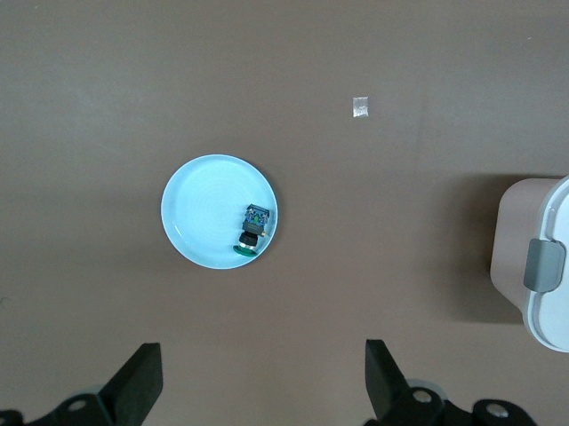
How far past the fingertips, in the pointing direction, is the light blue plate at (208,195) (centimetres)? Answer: 39.6
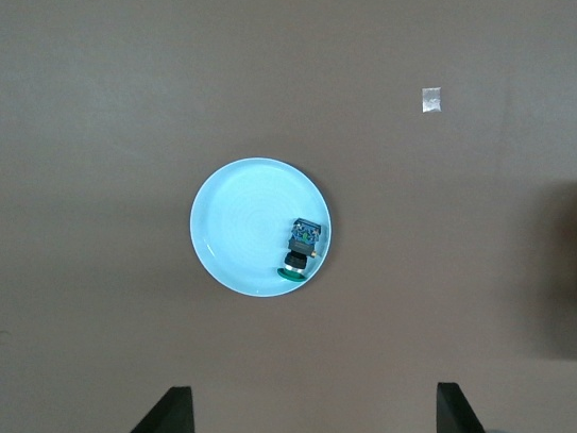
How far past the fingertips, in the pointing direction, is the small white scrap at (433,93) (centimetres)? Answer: 37.3
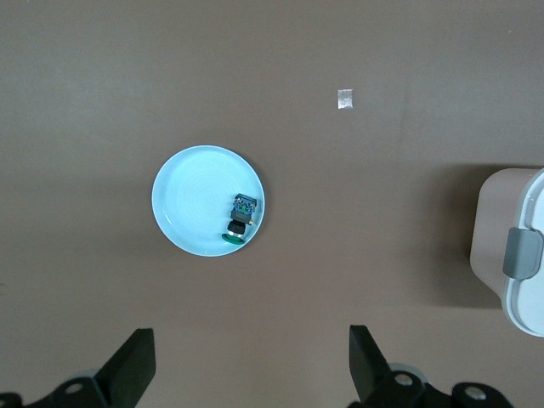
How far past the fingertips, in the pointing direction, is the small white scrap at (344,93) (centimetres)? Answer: 37.2
